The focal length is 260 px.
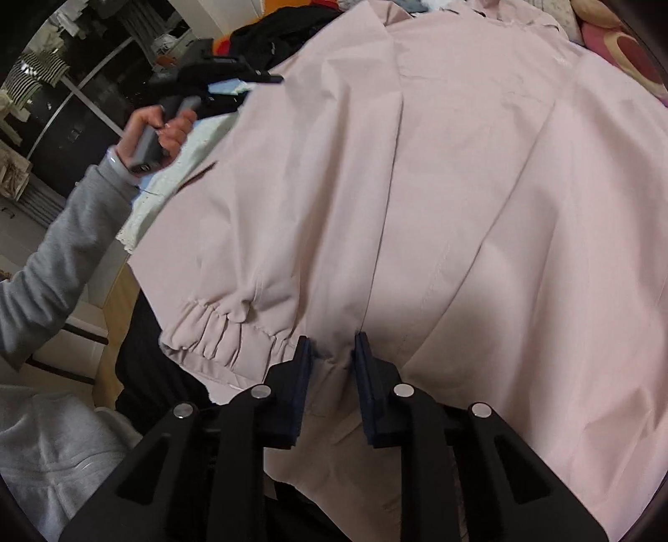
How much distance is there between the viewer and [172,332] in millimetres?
148

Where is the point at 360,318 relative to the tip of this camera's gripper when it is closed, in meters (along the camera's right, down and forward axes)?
(0.013, -0.016, 0.000)

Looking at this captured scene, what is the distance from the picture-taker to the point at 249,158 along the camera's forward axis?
0.200 m

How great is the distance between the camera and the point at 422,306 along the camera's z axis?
4.77 inches

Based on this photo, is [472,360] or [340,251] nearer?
[472,360]

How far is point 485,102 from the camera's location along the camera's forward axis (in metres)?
0.153

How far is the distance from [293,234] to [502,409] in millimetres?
146

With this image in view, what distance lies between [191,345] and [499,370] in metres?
0.177

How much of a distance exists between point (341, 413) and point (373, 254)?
8.5 cm

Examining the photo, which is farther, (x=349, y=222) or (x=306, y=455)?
(x=349, y=222)

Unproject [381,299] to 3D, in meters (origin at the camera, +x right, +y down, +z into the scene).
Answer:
(0.024, 0.011, 0.129)

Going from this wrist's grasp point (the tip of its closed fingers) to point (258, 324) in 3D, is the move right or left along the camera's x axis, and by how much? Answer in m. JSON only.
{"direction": "left", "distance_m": 0.045}

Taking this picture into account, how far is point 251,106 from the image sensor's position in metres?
0.236

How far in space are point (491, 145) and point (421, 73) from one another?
5.04 inches

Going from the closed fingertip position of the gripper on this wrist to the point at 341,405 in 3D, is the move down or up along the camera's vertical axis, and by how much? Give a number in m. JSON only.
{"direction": "down", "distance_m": 0.028}

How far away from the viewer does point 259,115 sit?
22.4 cm

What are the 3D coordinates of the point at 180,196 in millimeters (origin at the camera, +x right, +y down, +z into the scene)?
(-174, -94, 242)

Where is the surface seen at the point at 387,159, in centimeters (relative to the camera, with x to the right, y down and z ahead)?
(3.5, -7.7, 15.0)

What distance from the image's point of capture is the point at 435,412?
7.0 cm

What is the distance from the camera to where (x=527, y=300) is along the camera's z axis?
100 mm

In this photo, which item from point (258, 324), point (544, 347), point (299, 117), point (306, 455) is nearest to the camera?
point (544, 347)

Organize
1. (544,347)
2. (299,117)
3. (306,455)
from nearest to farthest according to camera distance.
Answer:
1. (544,347)
2. (306,455)
3. (299,117)

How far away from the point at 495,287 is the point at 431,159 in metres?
0.093

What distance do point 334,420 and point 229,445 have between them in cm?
7.2

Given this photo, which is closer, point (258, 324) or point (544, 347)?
point (544, 347)

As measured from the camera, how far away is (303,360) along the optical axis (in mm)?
108

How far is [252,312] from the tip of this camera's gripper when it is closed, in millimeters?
55
